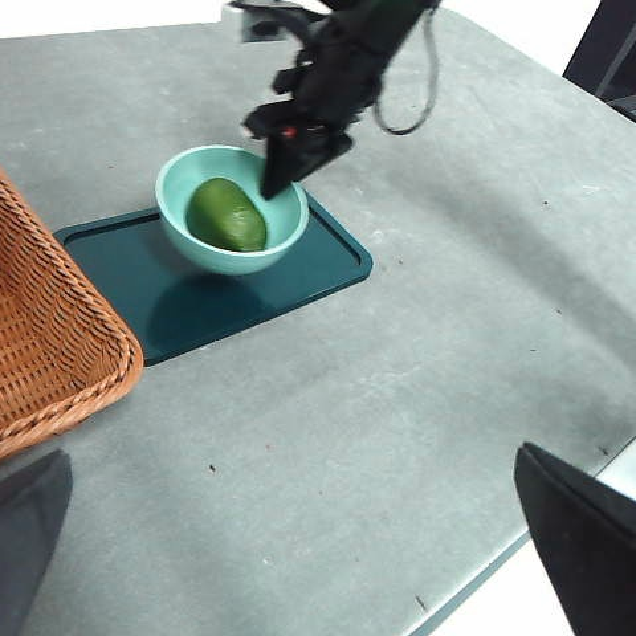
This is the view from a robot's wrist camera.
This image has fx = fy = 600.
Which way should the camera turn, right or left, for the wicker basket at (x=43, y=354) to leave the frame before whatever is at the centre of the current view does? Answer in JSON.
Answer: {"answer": "right"}
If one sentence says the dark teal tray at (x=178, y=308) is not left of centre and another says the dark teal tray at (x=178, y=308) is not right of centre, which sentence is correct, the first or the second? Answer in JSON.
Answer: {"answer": "the second"}
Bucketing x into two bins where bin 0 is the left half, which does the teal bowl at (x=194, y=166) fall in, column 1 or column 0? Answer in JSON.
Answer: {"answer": "column 0"}
